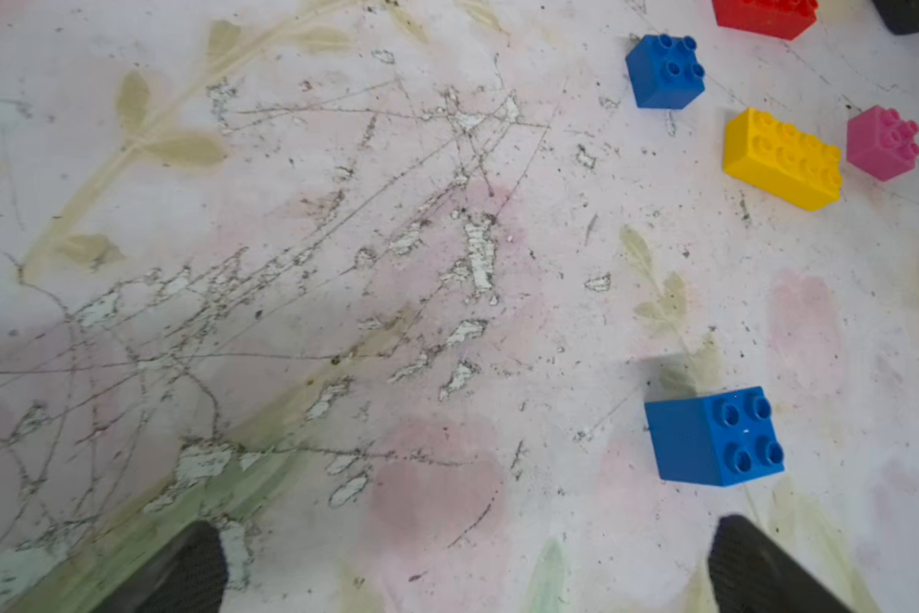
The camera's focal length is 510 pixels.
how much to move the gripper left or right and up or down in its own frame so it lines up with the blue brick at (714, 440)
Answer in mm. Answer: right: 96 mm / down: 61 mm
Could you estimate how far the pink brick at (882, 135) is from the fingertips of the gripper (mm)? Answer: 359 mm
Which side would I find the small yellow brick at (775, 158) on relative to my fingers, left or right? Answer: right
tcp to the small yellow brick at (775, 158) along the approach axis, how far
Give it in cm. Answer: 21.4 cm
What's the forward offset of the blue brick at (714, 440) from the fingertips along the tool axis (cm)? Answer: 8.6 cm
